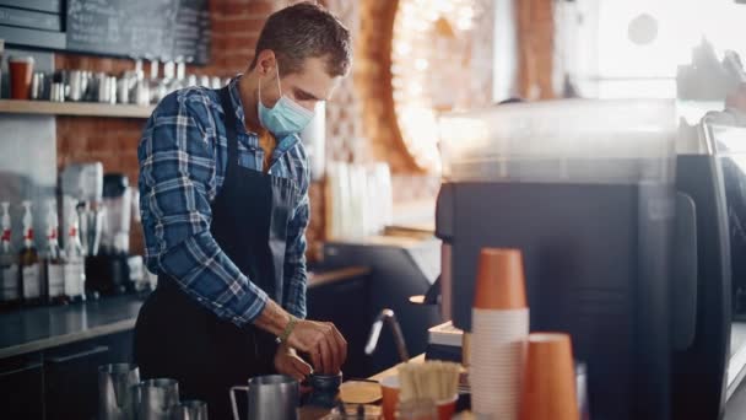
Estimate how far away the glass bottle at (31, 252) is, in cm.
340.0
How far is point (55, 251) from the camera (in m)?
3.416
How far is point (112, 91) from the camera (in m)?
3.625
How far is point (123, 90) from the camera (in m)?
3.676
